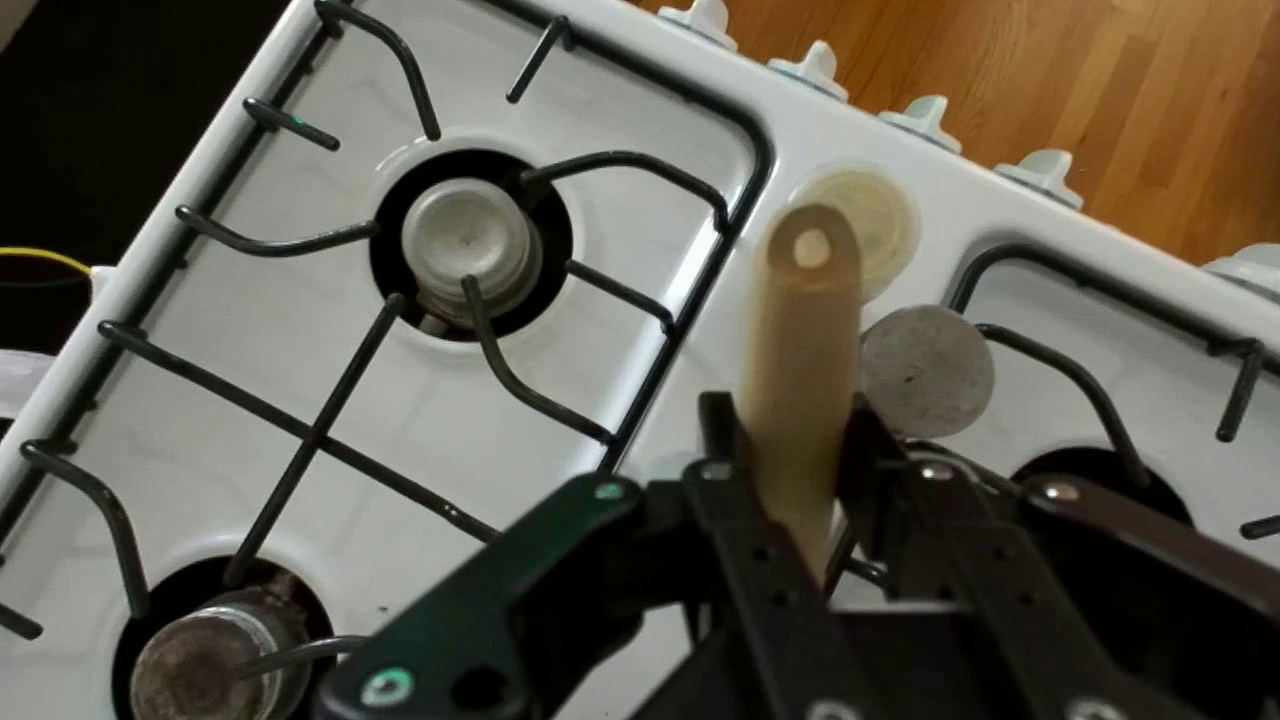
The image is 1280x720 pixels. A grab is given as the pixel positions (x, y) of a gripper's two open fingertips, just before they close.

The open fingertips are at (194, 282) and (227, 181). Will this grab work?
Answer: Yes

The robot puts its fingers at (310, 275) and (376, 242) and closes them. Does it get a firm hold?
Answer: No

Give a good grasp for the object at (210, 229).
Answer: [[267, 200], [274, 314]]

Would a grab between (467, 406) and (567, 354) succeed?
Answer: Yes

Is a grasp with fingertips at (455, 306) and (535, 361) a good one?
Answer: No

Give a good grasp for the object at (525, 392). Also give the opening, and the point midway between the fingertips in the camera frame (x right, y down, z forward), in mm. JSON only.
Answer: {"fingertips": [[495, 407], [546, 364]], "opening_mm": 30, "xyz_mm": [-56, 10, 332]}

